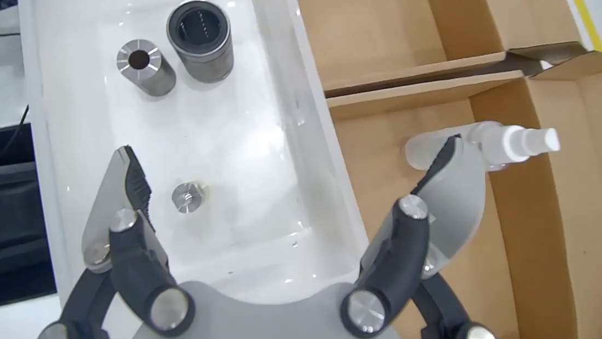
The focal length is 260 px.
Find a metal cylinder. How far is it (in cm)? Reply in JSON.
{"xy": [197, 29], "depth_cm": 23.4}
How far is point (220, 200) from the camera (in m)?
0.265
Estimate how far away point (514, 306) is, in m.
0.276
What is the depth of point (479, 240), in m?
0.283
